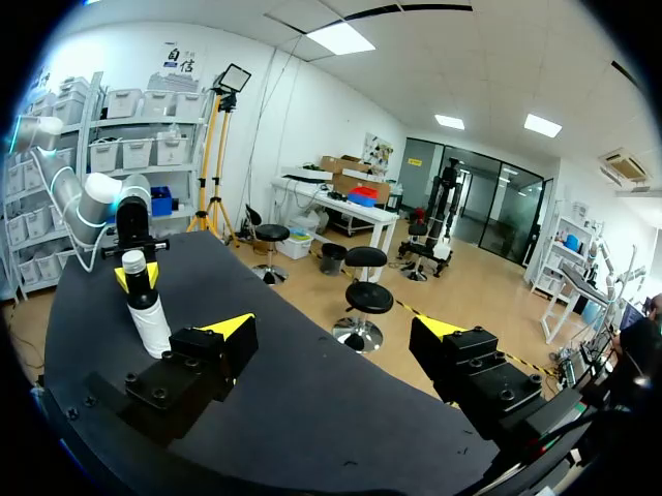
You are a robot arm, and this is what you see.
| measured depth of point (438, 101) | 2.78 metres |
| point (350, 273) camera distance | 2.39 metres |
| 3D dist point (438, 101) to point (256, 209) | 3.37 metres |
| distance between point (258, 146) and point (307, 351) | 2.64 metres |
